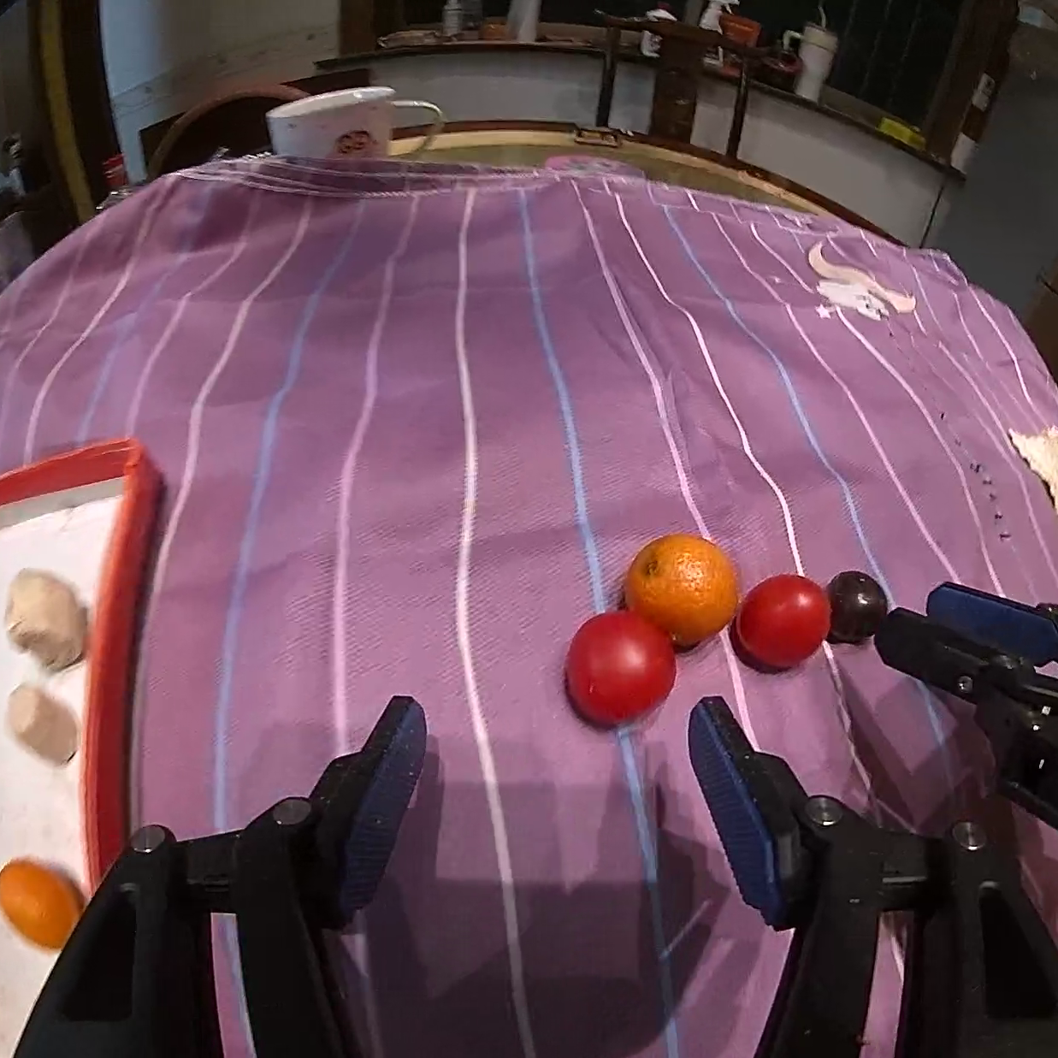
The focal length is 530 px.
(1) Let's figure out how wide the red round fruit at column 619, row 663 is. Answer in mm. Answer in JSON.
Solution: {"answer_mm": 31}
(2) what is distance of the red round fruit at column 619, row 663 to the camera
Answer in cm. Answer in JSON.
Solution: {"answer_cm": 14.2}
